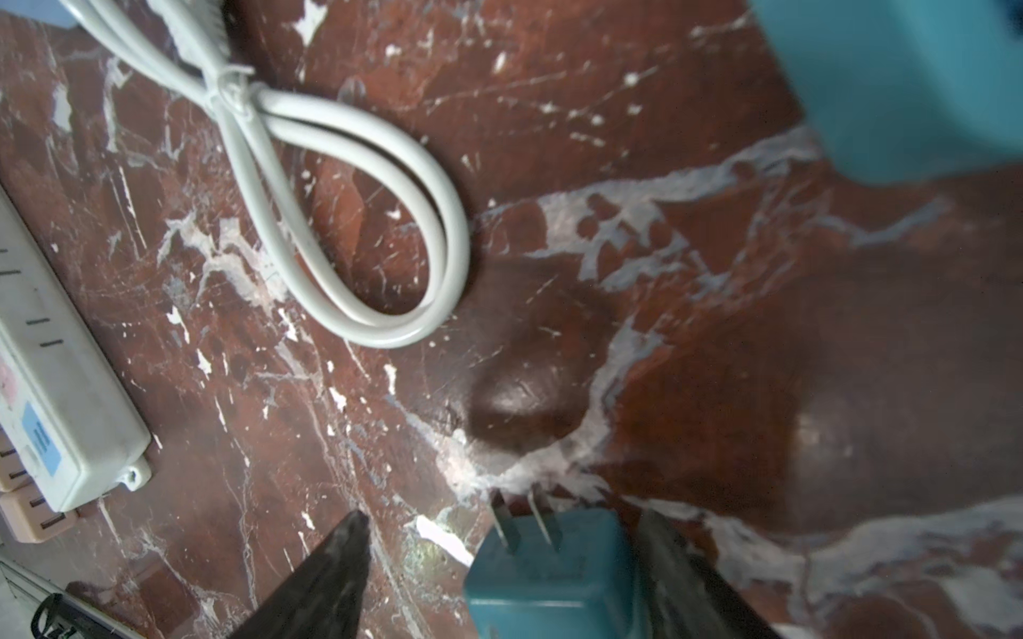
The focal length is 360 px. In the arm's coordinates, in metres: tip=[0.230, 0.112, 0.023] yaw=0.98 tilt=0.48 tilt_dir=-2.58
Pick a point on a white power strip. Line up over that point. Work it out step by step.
White power strip: at (72, 424)
Where the gripper would land: (518, 484)
Error right in the image ≈ -0.241 m
Error up in the image ≈ -0.027 m, ignoring height (the point only appears above the landing spot because of the viewpoint)
Image right, in the arm's axes = (cos(yaw), sin(yaw)) = (cos(0.98), sin(0.98)) = (0.557, 0.830)
Image up, in the arm's axes = (-sin(yaw), cos(yaw)) = (-0.830, 0.557)
Move = error right × image right + error up × image up = -0.241 × (0.557, 0.830) + (-0.027) × (-0.830, 0.557) = (-0.112, -0.215) m
Target = tip + move = (0.230, 0.112) + (-0.112, -0.215) = (0.118, -0.103) m
Length of the move = √((-0.112)² + (-0.215)²) = 0.242 m
Lined up before moving (within 0.02 m)? 0.242 ≥ 0.02, so no
